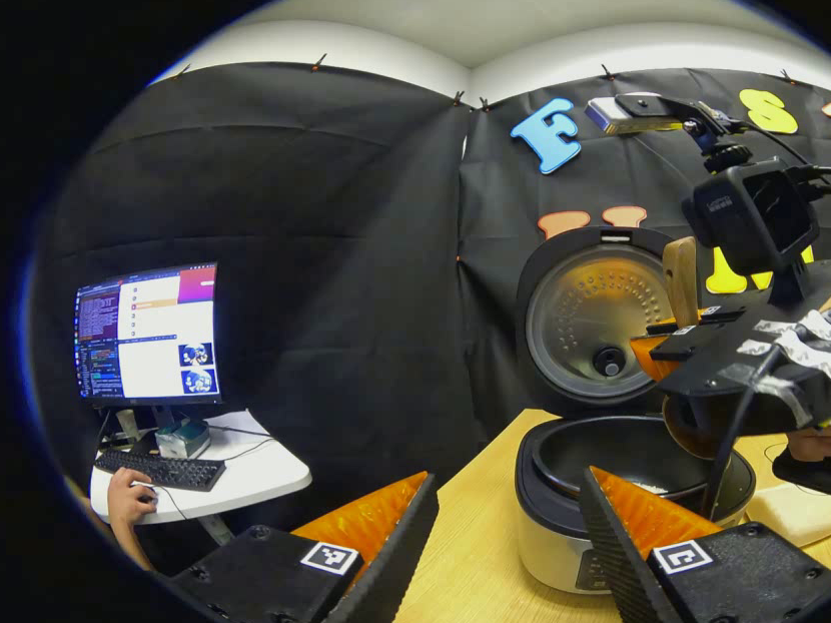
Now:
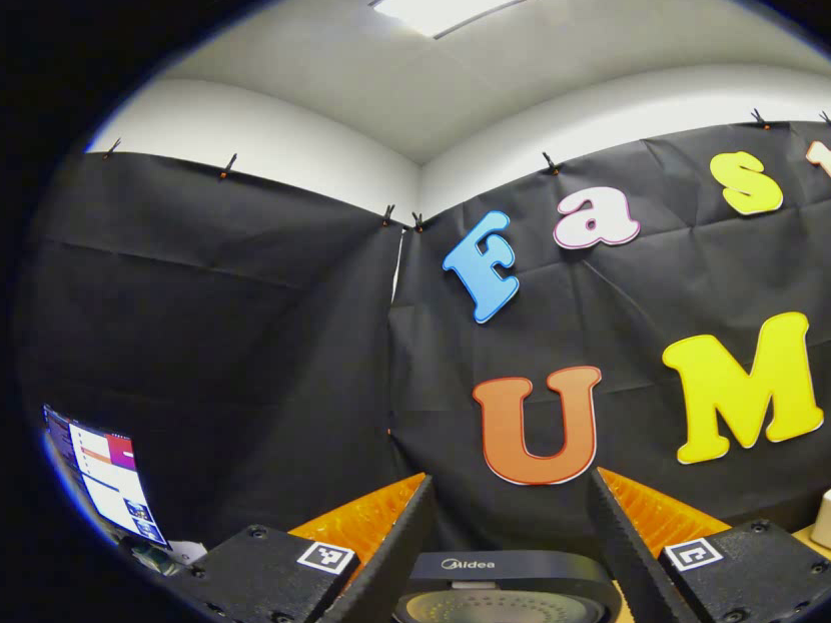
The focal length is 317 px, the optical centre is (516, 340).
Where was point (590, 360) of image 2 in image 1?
[638, 203]
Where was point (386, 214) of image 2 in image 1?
[457, 98]
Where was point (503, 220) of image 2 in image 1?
[567, 105]
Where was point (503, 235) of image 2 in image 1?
[566, 115]
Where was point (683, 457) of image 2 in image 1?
[711, 286]
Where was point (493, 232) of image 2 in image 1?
[558, 112]
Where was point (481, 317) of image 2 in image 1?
[545, 169]
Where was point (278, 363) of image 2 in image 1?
[365, 201]
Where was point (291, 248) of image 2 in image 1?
[377, 115]
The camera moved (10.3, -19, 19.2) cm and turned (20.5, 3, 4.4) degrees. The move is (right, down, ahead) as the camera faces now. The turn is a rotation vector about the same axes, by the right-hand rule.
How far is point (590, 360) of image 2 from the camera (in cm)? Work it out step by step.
In image 1: (638, 203)
Lens distortion: too large to triangulate
Depth by eye ≈ 66.3 cm
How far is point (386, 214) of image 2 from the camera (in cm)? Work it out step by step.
In image 1: (457, 98)
Lens distortion: too large to triangulate
Depth by eye ≈ 97.8 cm
